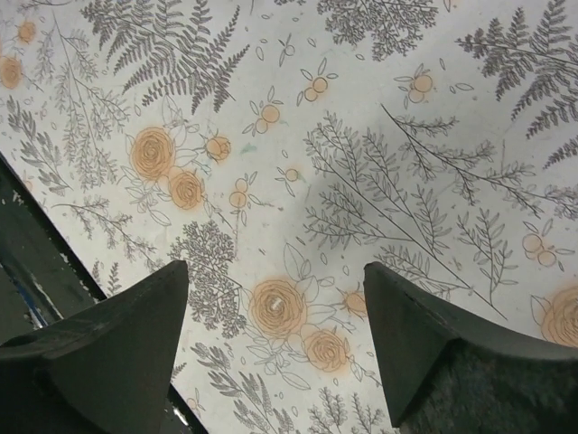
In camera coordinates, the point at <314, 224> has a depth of 24.9 cm.
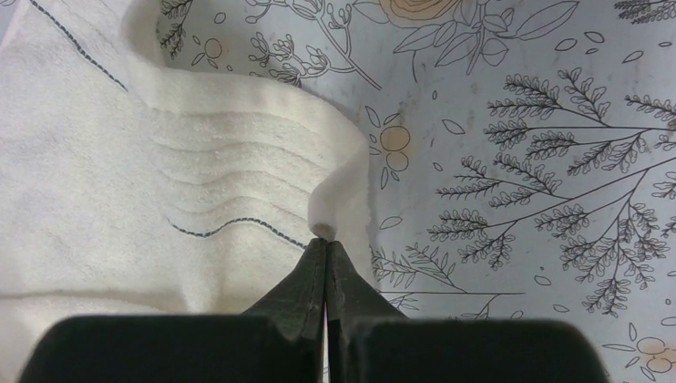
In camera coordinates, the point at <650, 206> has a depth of 14.9 cm.
